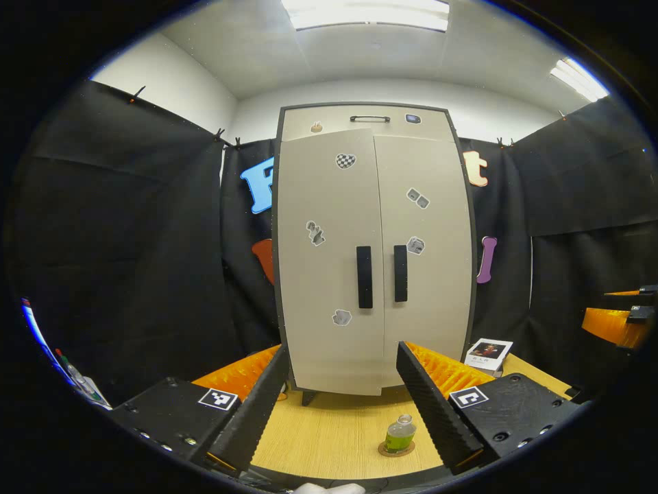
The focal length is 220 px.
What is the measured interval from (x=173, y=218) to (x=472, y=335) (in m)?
1.634

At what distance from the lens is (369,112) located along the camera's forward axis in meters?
0.515

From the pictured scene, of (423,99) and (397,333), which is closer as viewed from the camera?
(397,333)

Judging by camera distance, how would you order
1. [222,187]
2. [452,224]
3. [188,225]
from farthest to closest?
[222,187], [188,225], [452,224]

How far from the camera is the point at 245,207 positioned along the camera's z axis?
114.0cm

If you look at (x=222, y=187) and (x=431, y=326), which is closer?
(x=431, y=326)

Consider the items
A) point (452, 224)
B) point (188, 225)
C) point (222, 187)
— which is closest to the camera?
point (452, 224)

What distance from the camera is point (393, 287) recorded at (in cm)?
48.9

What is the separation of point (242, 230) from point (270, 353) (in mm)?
1114

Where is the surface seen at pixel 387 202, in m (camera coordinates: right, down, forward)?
(0.135, -0.118, 0.495)

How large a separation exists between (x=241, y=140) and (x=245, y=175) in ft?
0.957

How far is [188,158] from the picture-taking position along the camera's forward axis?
0.810 meters

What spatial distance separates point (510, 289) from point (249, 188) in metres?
1.599

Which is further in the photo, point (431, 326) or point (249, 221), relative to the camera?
point (249, 221)

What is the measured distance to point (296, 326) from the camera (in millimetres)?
524

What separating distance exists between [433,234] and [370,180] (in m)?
0.210

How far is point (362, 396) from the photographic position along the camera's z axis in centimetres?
60.6

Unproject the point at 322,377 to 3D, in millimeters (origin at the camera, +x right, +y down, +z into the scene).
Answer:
(-26, 402, 511)

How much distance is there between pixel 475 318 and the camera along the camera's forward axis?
0.960 meters

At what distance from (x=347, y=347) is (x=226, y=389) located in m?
0.482

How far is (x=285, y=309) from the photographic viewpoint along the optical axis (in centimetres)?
53.0

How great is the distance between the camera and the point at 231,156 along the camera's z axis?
3.617 ft

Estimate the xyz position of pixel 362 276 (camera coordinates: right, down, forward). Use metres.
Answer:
(0.072, 0.073, 0.480)
